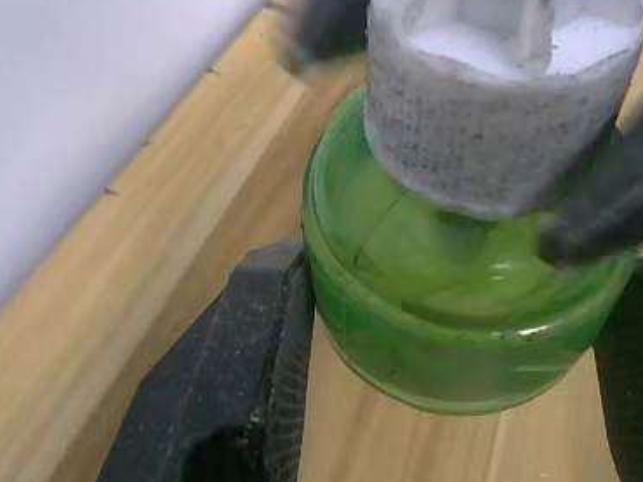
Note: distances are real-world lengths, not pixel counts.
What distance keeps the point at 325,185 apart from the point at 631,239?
35 mm

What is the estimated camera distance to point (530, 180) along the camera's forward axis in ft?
0.20

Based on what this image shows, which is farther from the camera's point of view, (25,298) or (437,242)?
(25,298)

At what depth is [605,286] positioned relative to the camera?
74 millimetres

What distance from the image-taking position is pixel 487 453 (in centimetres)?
24.0

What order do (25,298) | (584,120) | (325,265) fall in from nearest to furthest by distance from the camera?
(584,120)
(325,265)
(25,298)

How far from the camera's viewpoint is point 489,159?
60 mm

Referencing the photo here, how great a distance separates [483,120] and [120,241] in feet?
0.89

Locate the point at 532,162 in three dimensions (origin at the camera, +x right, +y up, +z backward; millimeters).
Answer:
(19, 7, -60)

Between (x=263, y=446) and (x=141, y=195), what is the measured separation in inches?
10.89

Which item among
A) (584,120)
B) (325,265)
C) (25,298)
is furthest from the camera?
(25,298)

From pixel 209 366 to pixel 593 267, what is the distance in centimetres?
4.1

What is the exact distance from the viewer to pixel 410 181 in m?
0.07

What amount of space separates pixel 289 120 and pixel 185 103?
5.6cm

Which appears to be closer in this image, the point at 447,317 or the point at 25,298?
the point at 447,317

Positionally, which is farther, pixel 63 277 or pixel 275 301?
pixel 63 277

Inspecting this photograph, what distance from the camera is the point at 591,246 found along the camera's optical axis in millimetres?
67

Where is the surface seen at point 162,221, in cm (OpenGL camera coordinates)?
(-7.0, 0.9, -31.6)

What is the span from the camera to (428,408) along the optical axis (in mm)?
89

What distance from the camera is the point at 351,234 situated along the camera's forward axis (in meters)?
0.08

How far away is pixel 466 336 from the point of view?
0.07 m

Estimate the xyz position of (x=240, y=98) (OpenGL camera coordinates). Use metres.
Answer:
(-0.042, 0.075, -0.367)
